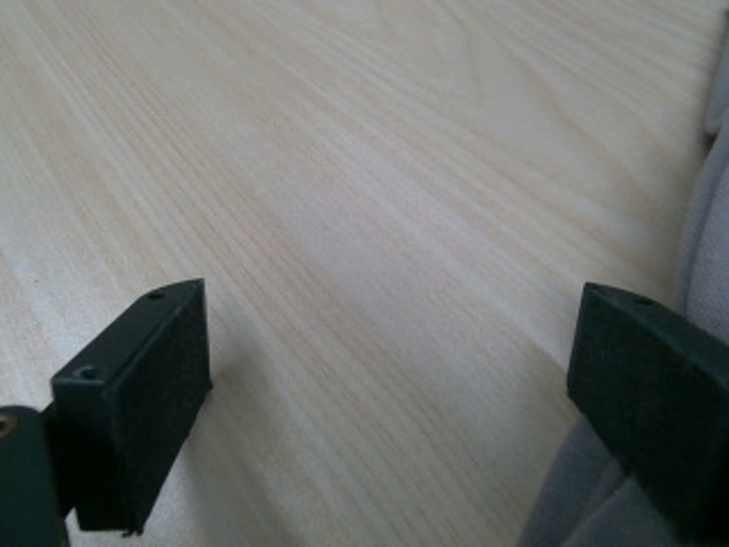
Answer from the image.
- At what distance from the camera does the spot at <497, 270> appear? Round it.
- 5 inches
- Say the depth of the spot at <192, 523>. Round it.
- 3 inches
- What's the range from the camera to the spot at <213, 217>? Round it.
- 5 inches
- Give me the depth of the spot at <267, 55>. Round it.
- 6 inches
- Which one is more distant from the lens: the spot at <23, 484> or the spot at <219, 222>?
- The spot at <219, 222>
- Can you tell if the spot at <151, 349> is more than 4 inches away from the camera? Reply YES or NO.
- NO
